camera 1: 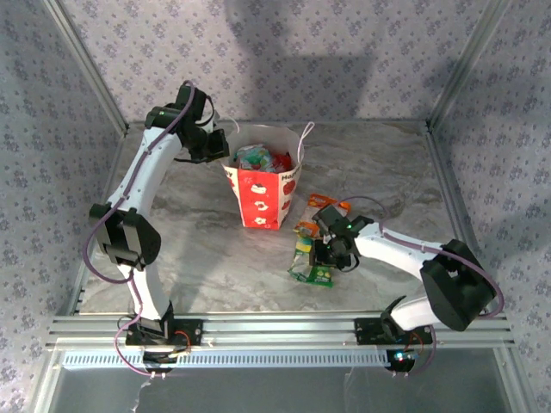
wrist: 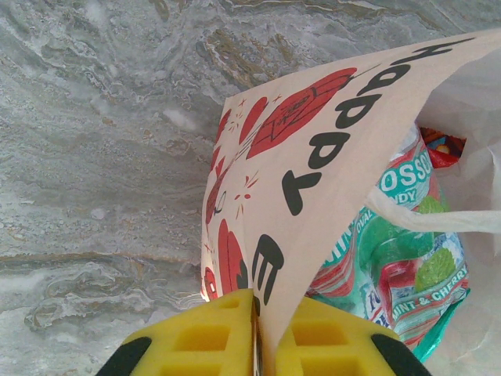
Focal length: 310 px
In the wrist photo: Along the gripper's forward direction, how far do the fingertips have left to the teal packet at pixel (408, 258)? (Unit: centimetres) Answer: 4.5 centimetres.
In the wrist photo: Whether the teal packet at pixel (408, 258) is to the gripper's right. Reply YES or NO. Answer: YES.
